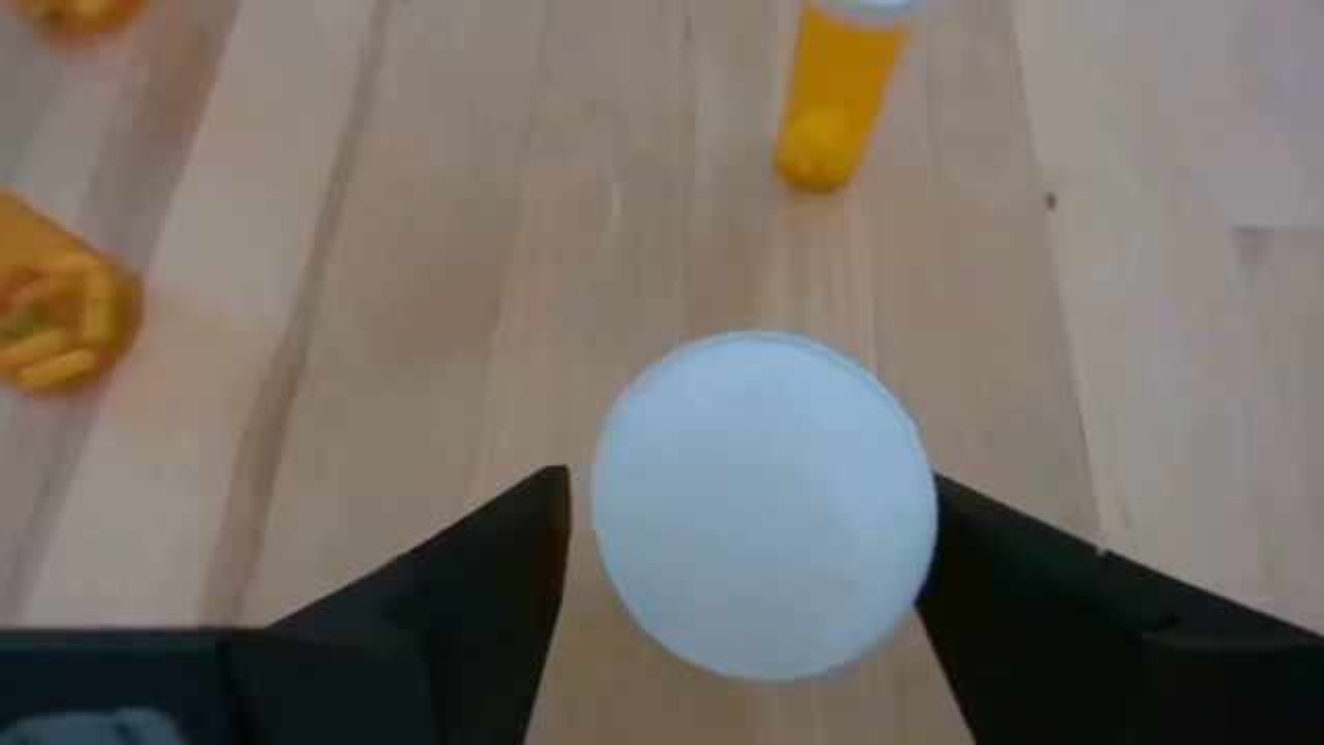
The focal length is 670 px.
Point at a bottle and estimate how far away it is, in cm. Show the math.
Pixel: (820, 141)
Opposite edges: (793, 72), (879, 101)
Apparent span = √((879 − 793)² + (101 − 72)²) = 91 px
Physical span ≈ 2.1 cm
Depth = focal length × physical span ÷ apparent span = 670 × 2.1 ÷ 91 = 15.5 cm
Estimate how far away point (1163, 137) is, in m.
0.182
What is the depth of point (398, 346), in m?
0.165
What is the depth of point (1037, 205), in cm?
17.6
